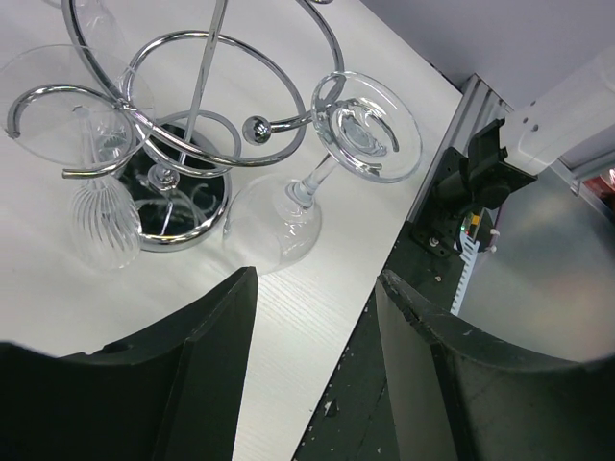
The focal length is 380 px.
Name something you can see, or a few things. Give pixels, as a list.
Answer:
- ribbed glass (103, 221)
- smooth wine glass (288, 216)
- chrome wire wine glass rack (198, 196)

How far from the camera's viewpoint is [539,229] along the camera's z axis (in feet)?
2.154

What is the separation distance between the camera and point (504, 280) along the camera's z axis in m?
0.578

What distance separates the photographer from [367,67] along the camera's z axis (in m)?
0.605

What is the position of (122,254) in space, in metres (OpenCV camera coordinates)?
(-0.177, 0.022, 0.348)

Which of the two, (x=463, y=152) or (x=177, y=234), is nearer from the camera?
(x=177, y=234)

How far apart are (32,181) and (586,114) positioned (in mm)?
533

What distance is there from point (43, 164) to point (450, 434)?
42.4 centimetres

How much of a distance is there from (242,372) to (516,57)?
29.99 inches

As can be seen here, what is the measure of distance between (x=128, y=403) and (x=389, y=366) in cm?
8.8

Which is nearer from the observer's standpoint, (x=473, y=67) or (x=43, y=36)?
(x=43, y=36)

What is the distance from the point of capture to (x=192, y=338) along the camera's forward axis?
0.264ft

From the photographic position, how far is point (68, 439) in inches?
1.76

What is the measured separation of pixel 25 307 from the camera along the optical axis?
32.1 cm

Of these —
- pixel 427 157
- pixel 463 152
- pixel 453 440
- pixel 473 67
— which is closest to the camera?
pixel 453 440

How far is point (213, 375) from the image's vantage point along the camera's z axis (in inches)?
3.61

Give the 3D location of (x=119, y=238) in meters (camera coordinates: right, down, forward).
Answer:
(-0.173, 0.007, 0.334)

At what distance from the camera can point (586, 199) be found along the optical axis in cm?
75.0
